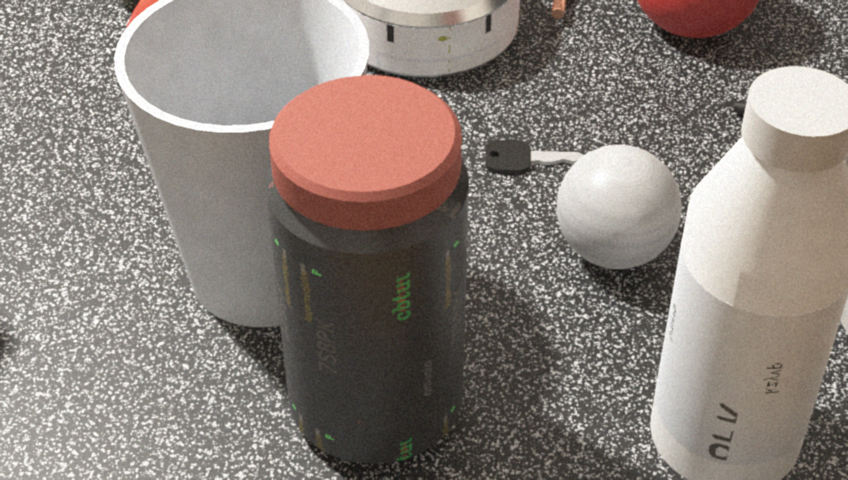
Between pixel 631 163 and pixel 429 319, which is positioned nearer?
pixel 429 319

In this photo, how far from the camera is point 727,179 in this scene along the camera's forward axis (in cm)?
40.3

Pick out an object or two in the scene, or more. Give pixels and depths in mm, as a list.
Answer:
- bottle (758,286): 404 mm
- key (521,157): 587 mm

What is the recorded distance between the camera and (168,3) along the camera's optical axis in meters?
0.491

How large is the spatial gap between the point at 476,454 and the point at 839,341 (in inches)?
5.64

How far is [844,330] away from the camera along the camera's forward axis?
0.523m

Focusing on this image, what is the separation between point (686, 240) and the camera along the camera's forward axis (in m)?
0.423

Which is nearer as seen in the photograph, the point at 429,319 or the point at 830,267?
the point at 830,267

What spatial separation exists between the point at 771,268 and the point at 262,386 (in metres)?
0.192

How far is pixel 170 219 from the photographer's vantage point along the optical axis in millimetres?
500

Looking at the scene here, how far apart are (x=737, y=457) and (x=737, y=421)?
18 mm

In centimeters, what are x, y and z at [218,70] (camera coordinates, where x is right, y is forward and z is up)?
(-7.5, 51.7, 6.2)

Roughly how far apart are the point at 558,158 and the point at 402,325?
0.182 meters

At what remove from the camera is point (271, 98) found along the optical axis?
528 millimetres

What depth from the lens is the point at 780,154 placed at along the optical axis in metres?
0.383

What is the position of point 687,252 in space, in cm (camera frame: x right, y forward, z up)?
(7.9, 42.3, -0.4)

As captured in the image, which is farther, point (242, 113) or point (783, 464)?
point (242, 113)

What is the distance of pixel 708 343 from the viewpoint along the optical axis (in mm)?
429
